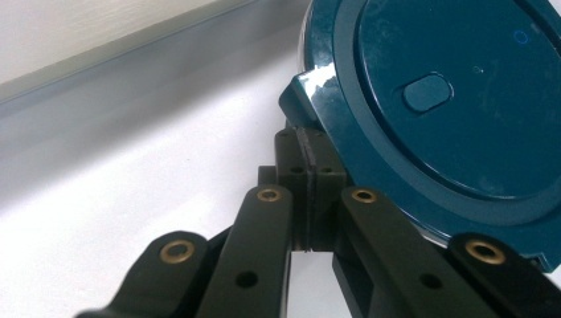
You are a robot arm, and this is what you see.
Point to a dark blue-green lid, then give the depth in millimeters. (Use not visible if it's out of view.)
(x=457, y=93), 107 millimeters

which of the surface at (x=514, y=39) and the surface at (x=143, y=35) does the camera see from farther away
surface at (x=143, y=35)

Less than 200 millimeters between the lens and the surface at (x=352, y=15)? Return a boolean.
True

